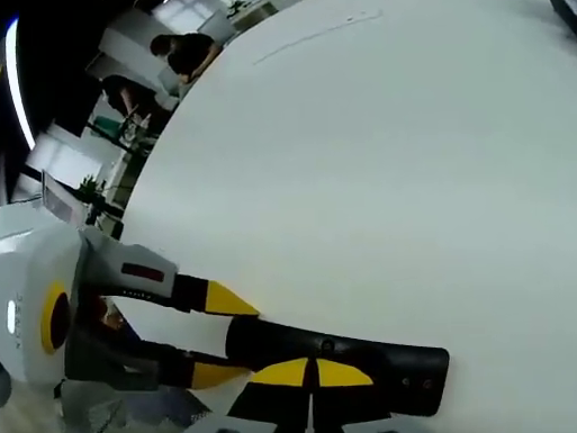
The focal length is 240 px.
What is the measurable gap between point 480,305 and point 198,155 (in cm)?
40.9

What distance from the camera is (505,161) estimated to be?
0.341 ft

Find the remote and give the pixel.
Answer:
[398, 366]

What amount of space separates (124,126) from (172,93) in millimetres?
1169

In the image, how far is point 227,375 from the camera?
0.14 m

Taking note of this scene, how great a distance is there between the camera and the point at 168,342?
232 mm

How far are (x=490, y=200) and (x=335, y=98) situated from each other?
18.0 cm

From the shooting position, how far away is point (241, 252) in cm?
21.0

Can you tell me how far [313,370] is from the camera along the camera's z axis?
0.09m

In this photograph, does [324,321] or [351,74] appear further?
[351,74]

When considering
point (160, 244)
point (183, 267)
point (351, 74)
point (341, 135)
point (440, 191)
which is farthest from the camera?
point (160, 244)

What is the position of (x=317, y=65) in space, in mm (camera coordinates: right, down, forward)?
(35, -211, 281)

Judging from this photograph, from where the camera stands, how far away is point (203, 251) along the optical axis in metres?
0.25

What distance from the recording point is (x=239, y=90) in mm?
407

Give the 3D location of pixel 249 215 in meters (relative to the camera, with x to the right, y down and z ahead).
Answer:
(-0.037, -0.001, 0.224)

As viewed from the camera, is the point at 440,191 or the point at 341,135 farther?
the point at 341,135

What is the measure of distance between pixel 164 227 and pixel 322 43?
39.2 cm

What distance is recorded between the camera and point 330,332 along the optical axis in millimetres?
133
